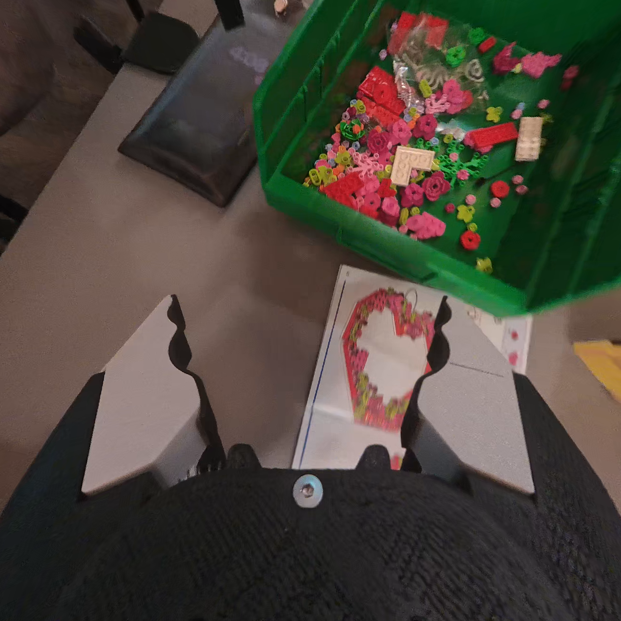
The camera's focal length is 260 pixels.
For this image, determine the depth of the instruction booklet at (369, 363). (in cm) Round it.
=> about 22 centimeters
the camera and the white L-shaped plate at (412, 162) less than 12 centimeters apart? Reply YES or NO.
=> NO
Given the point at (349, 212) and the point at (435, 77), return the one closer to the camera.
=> the point at (349, 212)
